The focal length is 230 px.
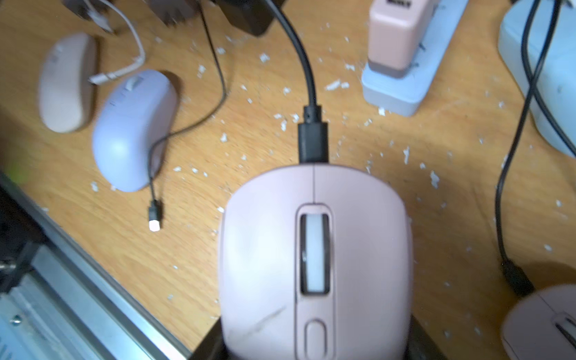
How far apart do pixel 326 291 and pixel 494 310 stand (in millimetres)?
146

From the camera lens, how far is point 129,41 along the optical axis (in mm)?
278

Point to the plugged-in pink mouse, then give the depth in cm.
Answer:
[313, 276], 6.1 cm

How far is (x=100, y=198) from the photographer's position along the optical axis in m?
0.25

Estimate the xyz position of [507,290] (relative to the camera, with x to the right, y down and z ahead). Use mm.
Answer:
(136, 64, 132)

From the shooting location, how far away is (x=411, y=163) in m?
0.16

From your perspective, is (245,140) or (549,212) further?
(245,140)

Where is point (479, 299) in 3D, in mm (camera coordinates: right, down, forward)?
(120, 70, 136)

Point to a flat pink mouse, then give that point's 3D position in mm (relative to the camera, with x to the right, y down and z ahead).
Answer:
(68, 82), at (-229, -95, 262)

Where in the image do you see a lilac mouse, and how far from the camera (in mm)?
[133,129], 210 mm

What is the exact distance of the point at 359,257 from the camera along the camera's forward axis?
0.06 metres

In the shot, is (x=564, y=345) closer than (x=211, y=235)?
Yes

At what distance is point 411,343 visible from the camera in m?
0.06

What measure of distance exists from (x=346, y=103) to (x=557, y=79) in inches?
4.95

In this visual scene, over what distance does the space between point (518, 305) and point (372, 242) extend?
5.03 inches

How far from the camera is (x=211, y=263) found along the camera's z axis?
200 mm

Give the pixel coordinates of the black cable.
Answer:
[313, 136]

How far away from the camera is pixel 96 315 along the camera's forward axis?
0.23m

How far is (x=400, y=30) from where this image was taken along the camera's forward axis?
0.368ft

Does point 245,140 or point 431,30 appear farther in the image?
point 245,140

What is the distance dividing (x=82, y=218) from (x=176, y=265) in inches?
4.90
